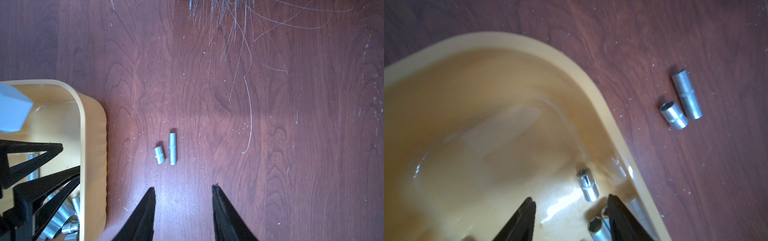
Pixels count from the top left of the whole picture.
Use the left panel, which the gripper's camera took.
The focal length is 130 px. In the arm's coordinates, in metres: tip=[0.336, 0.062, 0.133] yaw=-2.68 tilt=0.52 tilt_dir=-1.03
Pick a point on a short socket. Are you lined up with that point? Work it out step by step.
Short socket: at (159, 155)
Where the gripper would land: (190, 157)
Error right in the image: about -0.047 m
Error up in the image: about 0.004 m
Image right, in the arm's axes = (cos(yaw), sin(yaw)) = (cos(-2.68), sin(-2.68)) = (-0.895, -0.445)
Image up, in the arm's axes = (-sin(yaw), cos(yaw)) = (0.445, -0.895)
Move = error right * image right + error up * image up = -0.047 * (-0.895, -0.445) + 0.004 * (0.445, -0.895) = (0.044, 0.017) m
New position = tip + move = (0.336, 0.062) + (0.044, 0.017) = (0.380, 0.079) m
Distance to move = sqrt(0.044^2 + 0.017^2) = 0.047 m
Lined up (within 0.02 m)? 0.047 >= 0.02, so no
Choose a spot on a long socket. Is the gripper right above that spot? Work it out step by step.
Long socket: at (172, 148)
Where the gripper would land: (190, 157)
Error right in the image: about -0.028 m
Error up in the image: about 0.013 m
Image right, in the arm's axes = (cos(yaw), sin(yaw)) = (cos(-2.68), sin(-2.68)) = (-0.895, -0.445)
Image up, in the arm's axes = (-sin(yaw), cos(yaw)) = (0.445, -0.895)
Move = error right * image right + error up * image up = -0.028 * (-0.895, -0.445) + 0.013 * (0.445, -0.895) = (0.031, 0.001) m
New position = tip + move = (0.336, 0.062) + (0.031, 0.001) = (0.367, 0.063) m
Distance to move = sqrt(0.031^2 + 0.001^2) = 0.031 m
Lined up (within 0.02 m)? 0.031 >= 0.02, so no
